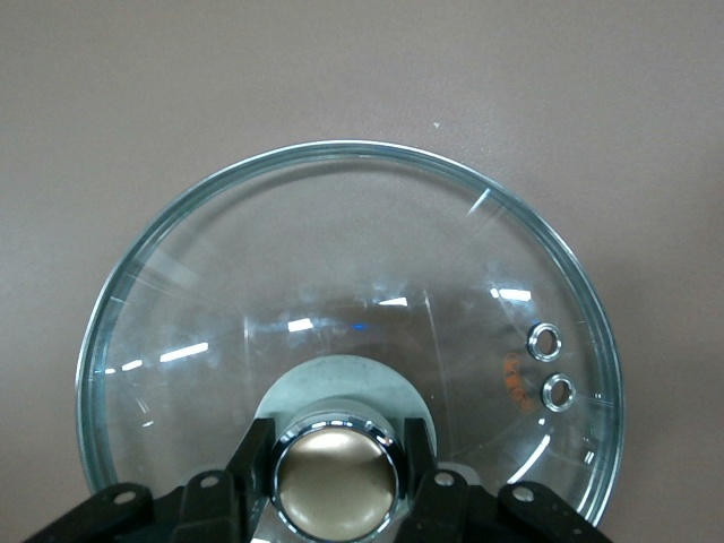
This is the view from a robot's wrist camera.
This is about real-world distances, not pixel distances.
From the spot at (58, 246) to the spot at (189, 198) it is 7.6 centimetres.
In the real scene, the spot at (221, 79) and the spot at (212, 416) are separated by 16.6 centimetres, point to point.
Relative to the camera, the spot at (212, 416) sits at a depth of 21.8 centimetres.
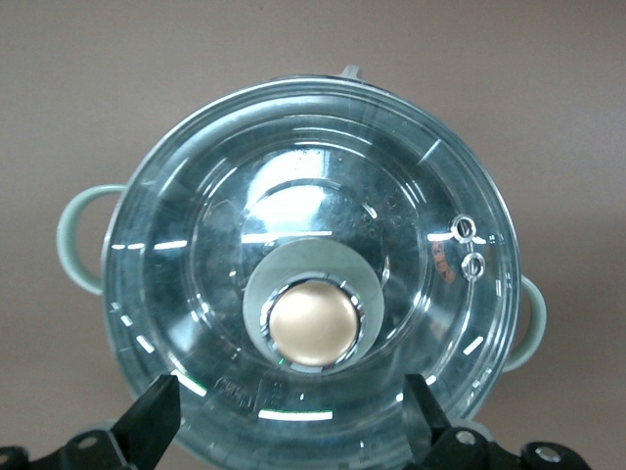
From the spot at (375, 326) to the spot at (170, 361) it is 14.4 centimetres.
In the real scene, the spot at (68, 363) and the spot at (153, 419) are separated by 30.5 centimetres, point to point.
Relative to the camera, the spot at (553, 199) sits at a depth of 35.7 centimetres.
